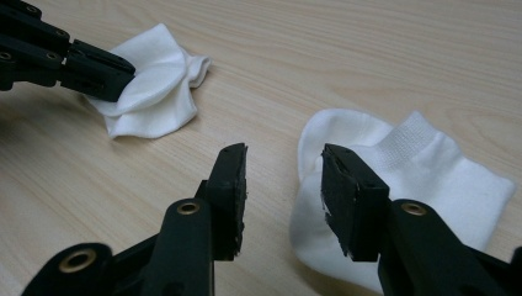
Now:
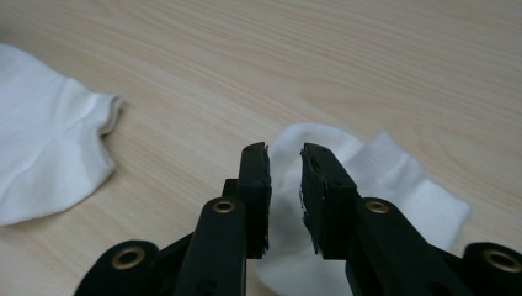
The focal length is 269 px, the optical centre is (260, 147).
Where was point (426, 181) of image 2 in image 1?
[463, 160]
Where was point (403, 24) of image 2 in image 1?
[426, 13]
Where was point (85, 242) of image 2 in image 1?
[128, 228]
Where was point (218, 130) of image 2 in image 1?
[247, 122]
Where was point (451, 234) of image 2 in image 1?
[495, 210]
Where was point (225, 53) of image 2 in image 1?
[250, 52]
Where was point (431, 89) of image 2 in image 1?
[461, 73]
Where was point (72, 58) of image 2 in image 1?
hidden
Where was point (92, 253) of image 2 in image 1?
[136, 238]
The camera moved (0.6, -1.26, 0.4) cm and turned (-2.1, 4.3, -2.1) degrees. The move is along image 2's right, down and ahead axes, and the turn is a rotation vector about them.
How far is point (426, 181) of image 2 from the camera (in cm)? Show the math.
Same point in image 1: (463, 160)
Lens distortion: small
Corrected for the turn = (463, 160) rotated by (2.1, -4.3, 2.1) degrees = (432, 156)
Disparity in y = 156 - 181 = -25 px
Pixels from centre = 156 - 147 = 9 px
Depth = (focal length * move down - pixels from centre * move ahead) / disparity = (269 * (-1.26) - 9 * 0.4) / (-25) = (-338.94 - 3.6) / (-25) = -342.54 / (-25) = 13.7 cm
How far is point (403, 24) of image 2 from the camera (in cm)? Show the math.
Same point in image 1: (426, 13)
Lens distortion: small
Corrected for the turn = (426, 13) rotated by (2.1, -4.3, 2.1) degrees = (407, 12)
Disparity in y = 12 - 24 = -12 px
Pixels from centre = 12 - 147 = -135 px
Depth = (focal length * move down - pixels from centre * move ahead) / disparity = (269 * (-1.26) - (-135) * 0.4) / (-12) = (-338.94 - (-54)) / (-12) = -284.94 / (-12) = 23.7 cm
